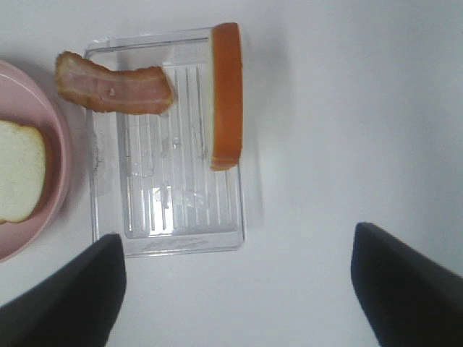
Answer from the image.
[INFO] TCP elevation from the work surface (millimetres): 237
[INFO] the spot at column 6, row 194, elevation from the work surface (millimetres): 26
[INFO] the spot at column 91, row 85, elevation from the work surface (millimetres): 58
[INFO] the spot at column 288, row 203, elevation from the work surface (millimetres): 0
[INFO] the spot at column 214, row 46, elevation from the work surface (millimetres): 133
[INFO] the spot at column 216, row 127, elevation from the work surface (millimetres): 132
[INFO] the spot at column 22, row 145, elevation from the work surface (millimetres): 25
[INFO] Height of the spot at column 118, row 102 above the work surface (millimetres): 16
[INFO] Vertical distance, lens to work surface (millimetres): 358
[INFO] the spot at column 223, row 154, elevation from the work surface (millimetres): 113
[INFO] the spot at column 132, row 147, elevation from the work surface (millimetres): 0
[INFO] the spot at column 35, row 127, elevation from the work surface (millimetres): 20
